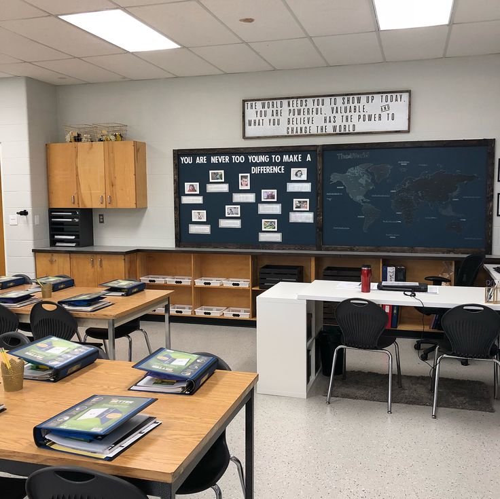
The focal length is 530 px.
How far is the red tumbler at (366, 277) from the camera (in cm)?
412.9
